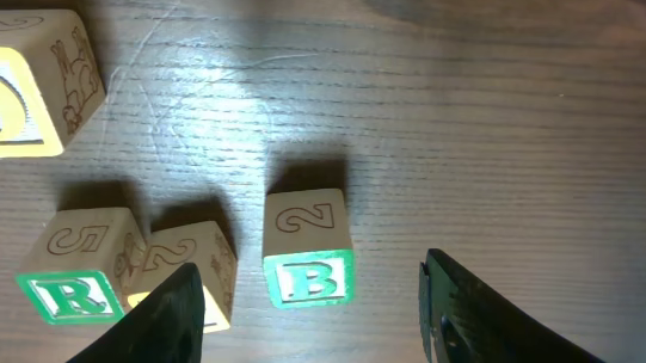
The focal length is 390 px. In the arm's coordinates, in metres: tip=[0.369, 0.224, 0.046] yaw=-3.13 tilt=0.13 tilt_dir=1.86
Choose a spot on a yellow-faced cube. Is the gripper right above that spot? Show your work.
Yellow-faced cube: pixel (12, 81)
Going straight down, the gripper lands at: (297, 162)
Gap right in the image ≈ -0.064 m
Gap up in the image ≈ 0.046 m
Image right, in the arm's axes = (cos(yaw), sin(yaw)) = (cos(-3.13), sin(-3.13)) = (-1.000, -0.012)
Image up, in the arm's axes = (-sin(yaw), cos(yaw)) = (0.012, -1.000)
Move = gap right × image right + gap up × image up = -0.064 × (-1.000, -0.012) + 0.046 × (0.012, -1.000) = (0.065, -0.045) m
New position = tip + move = (0.369, 0.224) + (0.065, -0.045) = (0.434, 0.179) m
Length of the move = √(0.065² + (-0.045)²) = 0.079 m
Lined up (within 0.02 m)? 0.079 ≥ 0.02, so no
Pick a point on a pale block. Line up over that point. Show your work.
Pale block: pixel (75, 277)
Going straight down, the gripper lands at: (297, 162)
Gap right in the image ≈ -0.074 m
Gap up in the image ≈ -0.025 m
Image right, in the arm's axes = (cos(yaw), sin(yaw)) = (cos(-3.13), sin(-3.13)) = (-1.000, -0.012)
Image up, in the arm's axes = (-sin(yaw), cos(yaw)) = (0.012, -1.000)
Move = gap right × image right + gap up × image up = -0.074 × (-1.000, -0.012) + (-0.025) × (0.012, -1.000) = (0.074, 0.026) m
New position = tip + move = (0.369, 0.224) + (0.074, 0.026) = (0.443, 0.250) m
Length of the move = √(0.074² + 0.026²) = 0.078 m
Lined up already (within 0.02 m)? 0.078 ≥ 0.02, so no
